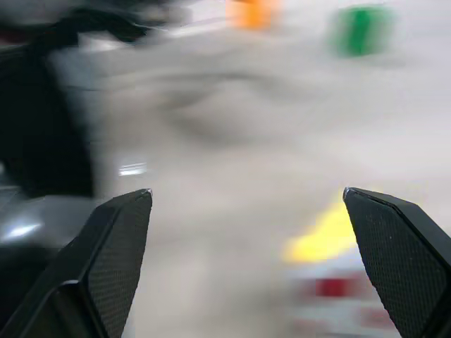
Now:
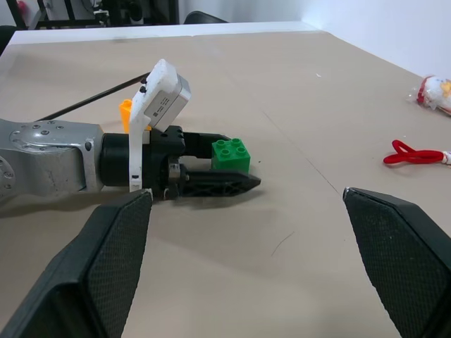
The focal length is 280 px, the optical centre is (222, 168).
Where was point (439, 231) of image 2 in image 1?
on the gripper
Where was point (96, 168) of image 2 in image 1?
moved
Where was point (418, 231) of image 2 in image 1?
on the gripper
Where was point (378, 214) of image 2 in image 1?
on the gripper
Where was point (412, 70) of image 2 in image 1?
out of view
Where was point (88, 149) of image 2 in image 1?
moved
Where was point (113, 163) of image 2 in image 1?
moved
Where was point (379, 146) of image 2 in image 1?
out of view
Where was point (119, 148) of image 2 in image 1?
moved
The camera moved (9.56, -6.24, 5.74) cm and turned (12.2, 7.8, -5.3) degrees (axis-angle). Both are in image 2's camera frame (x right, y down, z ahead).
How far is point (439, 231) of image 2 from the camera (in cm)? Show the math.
In image 1: it moves with the camera, so can't triangulate
Depth: about 6.7 cm
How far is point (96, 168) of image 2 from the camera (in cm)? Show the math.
In image 1: it moved, so can't triangulate
Depth: about 21.8 cm
